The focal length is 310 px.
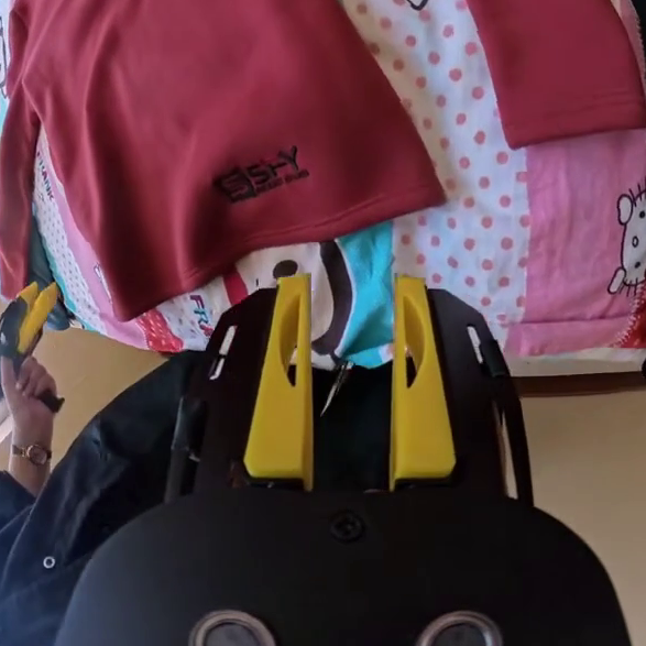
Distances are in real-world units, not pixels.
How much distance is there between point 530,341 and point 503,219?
0.299 feet

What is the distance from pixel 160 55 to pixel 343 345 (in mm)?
288

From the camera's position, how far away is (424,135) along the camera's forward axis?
0.163 m

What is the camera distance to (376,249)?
0.714ft

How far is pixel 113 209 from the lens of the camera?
25.8 centimetres

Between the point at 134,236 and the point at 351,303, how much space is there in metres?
0.230

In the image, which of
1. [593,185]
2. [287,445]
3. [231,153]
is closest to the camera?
[287,445]

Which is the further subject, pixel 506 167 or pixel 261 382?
pixel 506 167

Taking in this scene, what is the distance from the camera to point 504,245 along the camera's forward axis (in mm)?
175

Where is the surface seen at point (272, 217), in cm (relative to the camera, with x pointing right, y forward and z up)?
(-3.9, 21.9, 7.8)

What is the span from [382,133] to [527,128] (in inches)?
3.45

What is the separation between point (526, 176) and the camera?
5.82 inches

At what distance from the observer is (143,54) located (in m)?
0.167

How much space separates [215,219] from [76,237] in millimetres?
324

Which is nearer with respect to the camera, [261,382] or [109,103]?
[261,382]

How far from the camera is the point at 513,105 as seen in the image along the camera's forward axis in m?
0.119

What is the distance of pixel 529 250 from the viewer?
6.61 inches

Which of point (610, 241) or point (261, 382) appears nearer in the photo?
point (261, 382)

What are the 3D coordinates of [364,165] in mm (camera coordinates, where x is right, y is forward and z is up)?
(26, 177, 99)

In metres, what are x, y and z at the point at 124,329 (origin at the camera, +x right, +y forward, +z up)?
(-0.310, 0.429, -0.017)

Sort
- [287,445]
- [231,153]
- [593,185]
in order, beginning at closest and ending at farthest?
[287,445]
[593,185]
[231,153]

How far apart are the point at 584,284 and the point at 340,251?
181 millimetres

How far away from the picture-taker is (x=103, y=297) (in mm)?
417
